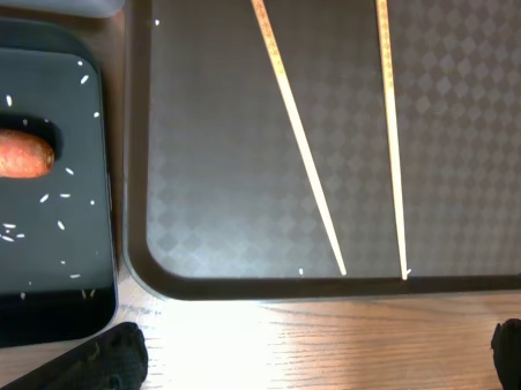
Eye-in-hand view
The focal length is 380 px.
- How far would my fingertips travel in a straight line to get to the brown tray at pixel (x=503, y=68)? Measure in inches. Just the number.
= 12.9
